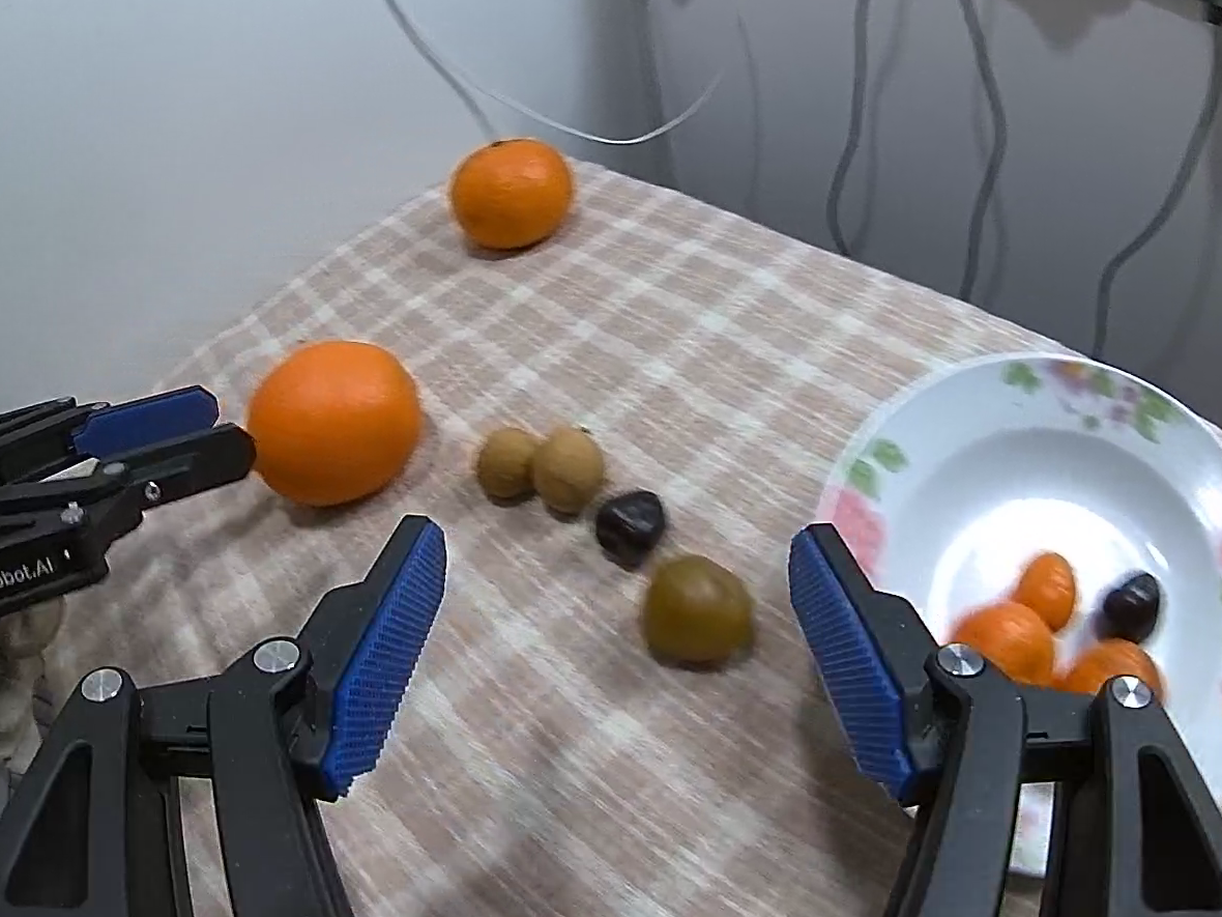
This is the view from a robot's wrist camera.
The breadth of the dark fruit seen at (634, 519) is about 26 millimetres.
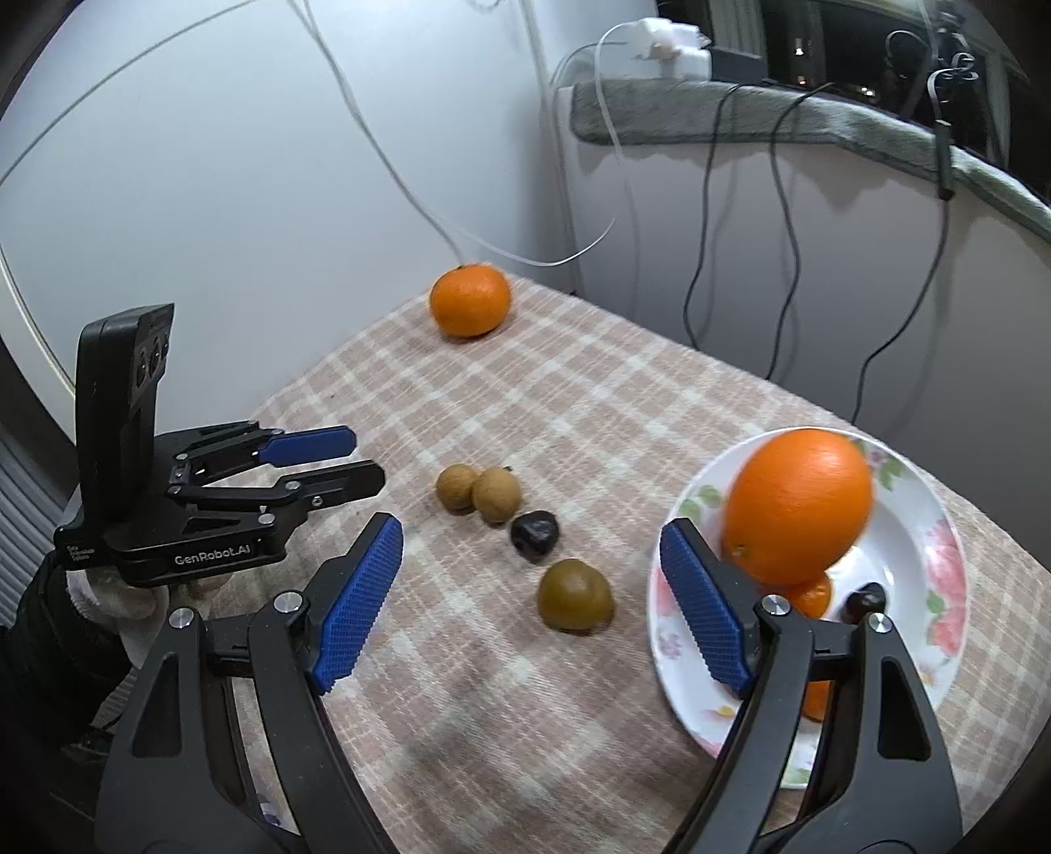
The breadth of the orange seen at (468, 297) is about 69 millimetres.
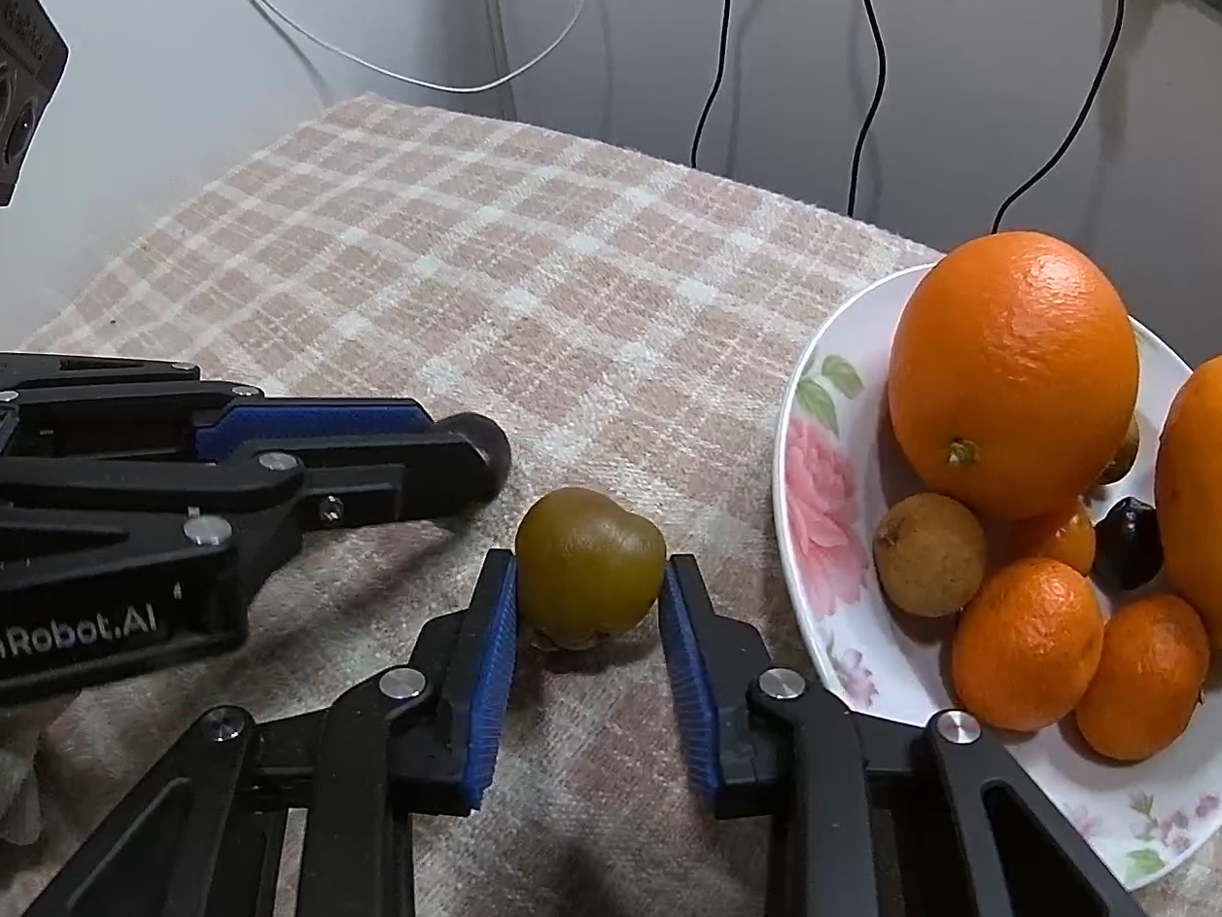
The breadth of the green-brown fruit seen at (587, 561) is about 30 millimetres.
